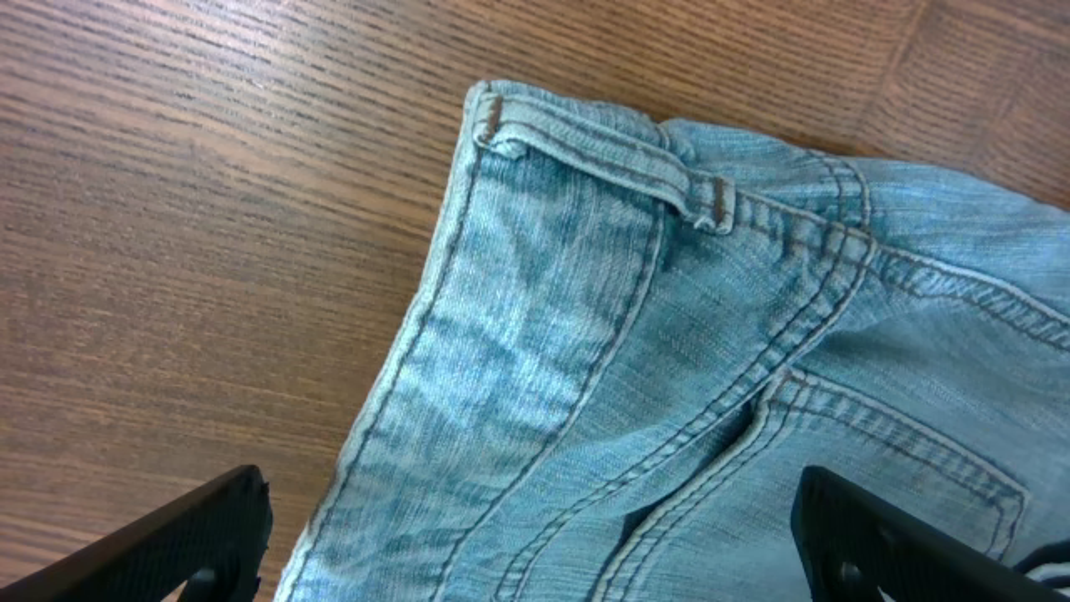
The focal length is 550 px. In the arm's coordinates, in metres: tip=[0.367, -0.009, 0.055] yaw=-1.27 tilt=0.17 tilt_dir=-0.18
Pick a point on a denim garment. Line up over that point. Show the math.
Denim garment: at (726, 308)
Going straight down, the gripper lands at: (521, 395)
Offset right in the image ~ 0.051 m
Offset up in the image ~ 0.019 m
Image right, in the arm's axes = (cos(yaw), sin(yaw)) = (cos(-1.27), sin(-1.27)) = (0.296, -0.955)
Image up, in the arm's axes = (-sin(yaw), cos(yaw)) = (0.955, 0.296)
Move = offset right * image right + offset up * image up = 0.051 * (0.296, -0.955) + 0.019 * (0.955, 0.296) = (0.033, -0.043) m
New position = tip + move = (0.367, -0.009) + (0.033, -0.043) = (0.400, -0.052) m
Length of the move = sqrt(0.033**2 + (-0.043)**2) = 0.054 m
Lined up before the move (within 0.02 m)? 0.054 >= 0.02, so no
